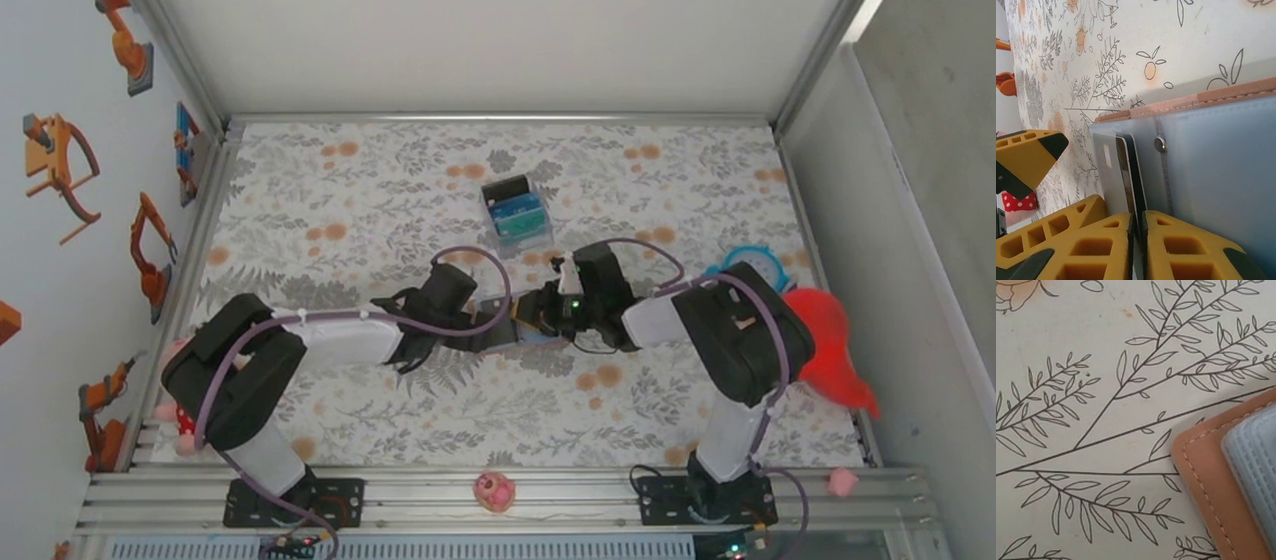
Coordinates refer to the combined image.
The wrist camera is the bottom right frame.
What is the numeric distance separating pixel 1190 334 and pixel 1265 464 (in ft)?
0.134

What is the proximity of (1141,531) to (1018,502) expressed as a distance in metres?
0.032

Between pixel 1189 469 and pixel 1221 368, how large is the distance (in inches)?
1.12

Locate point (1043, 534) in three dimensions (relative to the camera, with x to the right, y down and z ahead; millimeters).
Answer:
(-23, 28, 104)

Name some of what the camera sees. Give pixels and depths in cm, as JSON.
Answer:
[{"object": "tan card holder", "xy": [1224, 513], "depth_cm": 10.4}]

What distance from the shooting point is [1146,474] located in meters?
0.108

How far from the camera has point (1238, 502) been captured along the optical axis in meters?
0.104

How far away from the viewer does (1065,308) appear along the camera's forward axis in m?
0.116

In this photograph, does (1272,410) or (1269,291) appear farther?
(1269,291)

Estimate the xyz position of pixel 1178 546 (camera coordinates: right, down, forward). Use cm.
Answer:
(1.0, 3.1, 10.4)

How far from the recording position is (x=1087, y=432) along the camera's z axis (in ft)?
0.359

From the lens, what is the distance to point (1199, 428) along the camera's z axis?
110mm

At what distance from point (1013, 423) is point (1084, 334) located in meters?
0.030

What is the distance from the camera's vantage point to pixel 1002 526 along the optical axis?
104mm

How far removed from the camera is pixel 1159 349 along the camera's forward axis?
0.115m

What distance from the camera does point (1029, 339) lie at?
0.114m
